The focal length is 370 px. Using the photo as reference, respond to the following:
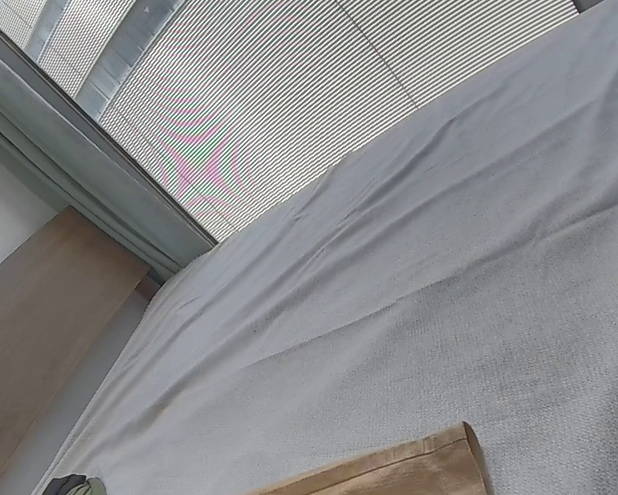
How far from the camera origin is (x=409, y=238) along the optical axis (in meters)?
0.429

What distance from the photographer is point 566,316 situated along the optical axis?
21.6 centimetres

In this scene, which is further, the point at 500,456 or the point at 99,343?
the point at 99,343

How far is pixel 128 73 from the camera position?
3.581 feet

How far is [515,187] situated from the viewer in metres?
0.364

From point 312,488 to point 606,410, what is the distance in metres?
0.188

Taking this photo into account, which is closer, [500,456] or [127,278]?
[500,456]

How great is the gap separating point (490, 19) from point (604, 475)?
1.054 metres

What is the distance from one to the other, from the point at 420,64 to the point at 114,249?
3.790 ft

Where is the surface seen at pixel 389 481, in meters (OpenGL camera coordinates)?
(0.051, -0.136, -0.191)

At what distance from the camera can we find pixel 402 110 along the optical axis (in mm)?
1031

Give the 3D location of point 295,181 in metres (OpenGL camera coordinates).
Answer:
(-0.043, 0.213, -1.199)

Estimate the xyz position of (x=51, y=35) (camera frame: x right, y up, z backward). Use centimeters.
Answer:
(-86.4, 78.6, -105.9)

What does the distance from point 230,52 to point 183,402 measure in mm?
947

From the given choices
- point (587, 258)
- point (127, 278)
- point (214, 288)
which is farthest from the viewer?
point (127, 278)

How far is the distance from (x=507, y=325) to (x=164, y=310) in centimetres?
96.6

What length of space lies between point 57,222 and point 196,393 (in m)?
1.036

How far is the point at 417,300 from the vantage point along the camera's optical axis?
33.0 centimetres

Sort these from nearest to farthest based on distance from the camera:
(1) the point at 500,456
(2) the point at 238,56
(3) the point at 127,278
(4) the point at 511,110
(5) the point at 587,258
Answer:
(1) the point at 500,456, (5) the point at 587,258, (4) the point at 511,110, (2) the point at 238,56, (3) the point at 127,278

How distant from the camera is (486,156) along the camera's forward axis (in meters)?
0.456

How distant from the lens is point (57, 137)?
1.041 metres

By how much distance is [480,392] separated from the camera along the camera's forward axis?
217 mm

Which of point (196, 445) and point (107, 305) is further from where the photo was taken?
point (107, 305)
